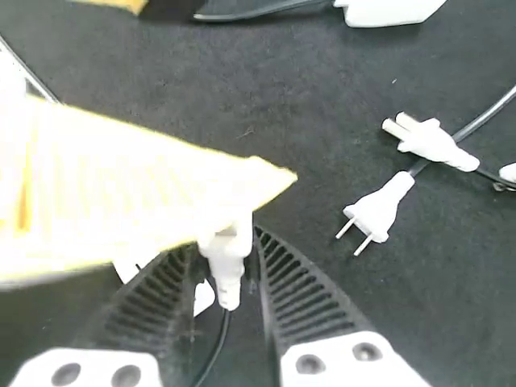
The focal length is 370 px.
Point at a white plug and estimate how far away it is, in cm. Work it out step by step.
Location: (423, 139)
Edge pixels: (426, 158), (438, 121)
Apparent span = sqrt((438 - 426)**2 + (158 - 121)**2) = 39 px
Actual span ~ 2.0 cm
Distance = focal length * actual span / apparent span = 370 * 2.0 / 39 = 19.0 cm
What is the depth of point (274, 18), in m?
0.198
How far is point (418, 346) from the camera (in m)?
0.194
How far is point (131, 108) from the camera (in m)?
0.185
